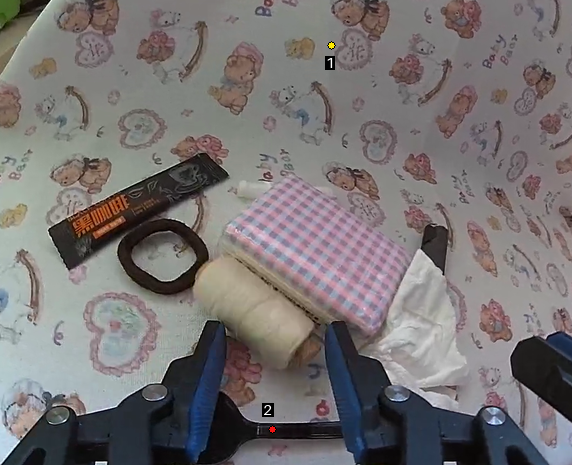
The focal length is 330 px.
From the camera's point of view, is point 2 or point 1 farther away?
point 1
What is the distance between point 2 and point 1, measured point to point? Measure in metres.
0.209
